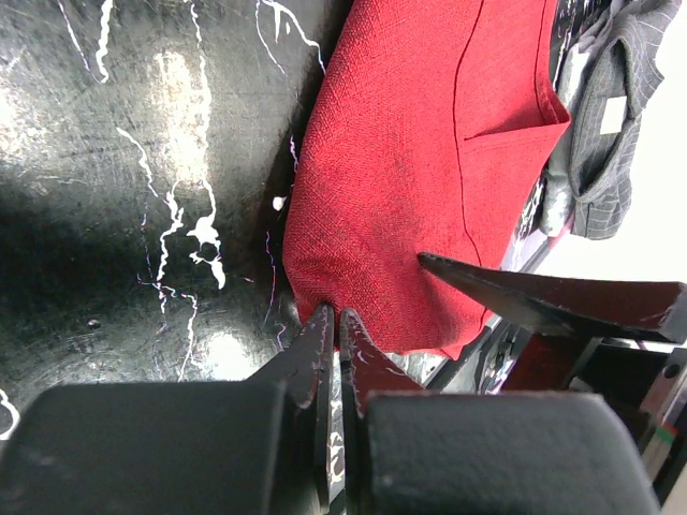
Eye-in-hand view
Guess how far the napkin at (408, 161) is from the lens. I'd say 19.5 centimeters.
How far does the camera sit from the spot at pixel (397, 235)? About 20.3 centimeters from the camera.
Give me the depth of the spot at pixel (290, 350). Roughly 10.3 centimeters from the viewpoint.
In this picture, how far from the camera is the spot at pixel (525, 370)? That's 20.6 centimeters.
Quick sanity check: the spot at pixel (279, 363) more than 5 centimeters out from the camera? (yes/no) Yes.
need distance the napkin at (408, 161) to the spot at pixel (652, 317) About 11.3 centimeters apart.
